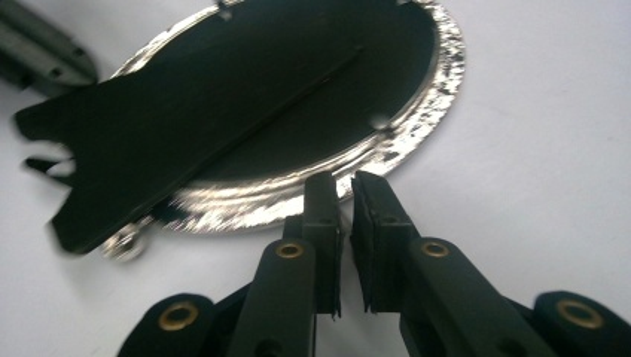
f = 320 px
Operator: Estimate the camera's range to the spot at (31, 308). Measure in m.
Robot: approximately 0.098m
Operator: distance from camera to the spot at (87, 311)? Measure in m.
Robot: approximately 0.098m
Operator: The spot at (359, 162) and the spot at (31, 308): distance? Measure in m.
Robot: approximately 0.111m
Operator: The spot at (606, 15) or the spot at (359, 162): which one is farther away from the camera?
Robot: the spot at (606, 15)
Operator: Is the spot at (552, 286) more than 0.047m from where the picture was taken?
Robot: yes
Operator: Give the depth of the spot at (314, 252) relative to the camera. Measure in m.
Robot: approximately 0.064m
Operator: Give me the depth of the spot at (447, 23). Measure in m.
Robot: approximately 0.159m
